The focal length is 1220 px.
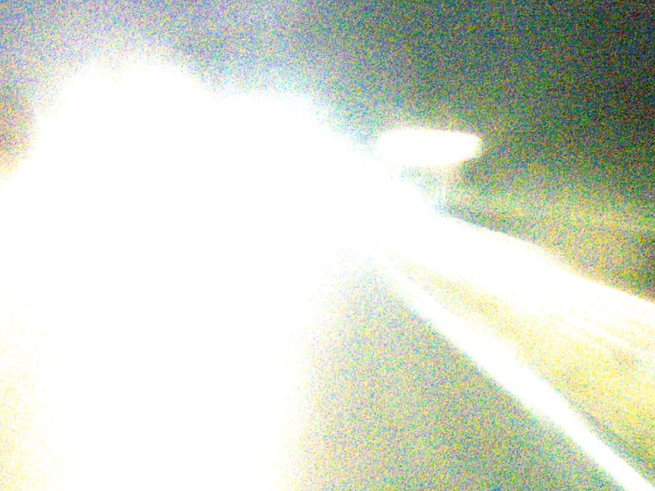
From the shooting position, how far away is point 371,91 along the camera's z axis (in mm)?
33324

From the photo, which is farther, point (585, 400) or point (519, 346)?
point (519, 346)

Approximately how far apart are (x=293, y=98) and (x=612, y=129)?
1171cm

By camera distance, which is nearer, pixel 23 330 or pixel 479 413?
pixel 479 413

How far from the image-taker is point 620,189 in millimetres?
20194

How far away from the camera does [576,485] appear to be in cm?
626

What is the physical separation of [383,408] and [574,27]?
2431cm

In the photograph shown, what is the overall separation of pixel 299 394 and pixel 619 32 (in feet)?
69.8

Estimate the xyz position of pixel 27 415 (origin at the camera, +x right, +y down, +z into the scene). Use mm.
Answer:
(-1809, 974, 7454)

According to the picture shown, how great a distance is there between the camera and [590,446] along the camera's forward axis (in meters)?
7.14

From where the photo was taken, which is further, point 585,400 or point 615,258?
point 615,258

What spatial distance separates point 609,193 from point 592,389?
1274 cm

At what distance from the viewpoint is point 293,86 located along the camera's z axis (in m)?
33.4

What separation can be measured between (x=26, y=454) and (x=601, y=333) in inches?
203

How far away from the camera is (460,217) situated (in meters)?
30.9

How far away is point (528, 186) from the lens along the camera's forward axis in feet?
88.8

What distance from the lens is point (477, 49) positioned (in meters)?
32.9

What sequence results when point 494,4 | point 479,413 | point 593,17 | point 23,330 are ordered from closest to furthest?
point 479,413, point 23,330, point 593,17, point 494,4

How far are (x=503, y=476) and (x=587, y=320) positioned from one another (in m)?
4.34

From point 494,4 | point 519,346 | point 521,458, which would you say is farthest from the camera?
point 494,4

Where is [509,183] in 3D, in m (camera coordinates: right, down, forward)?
(4.41, -1.44, 29.72)

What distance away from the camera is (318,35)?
109 feet

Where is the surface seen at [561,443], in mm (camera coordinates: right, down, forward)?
(1372, 1105, 7259)
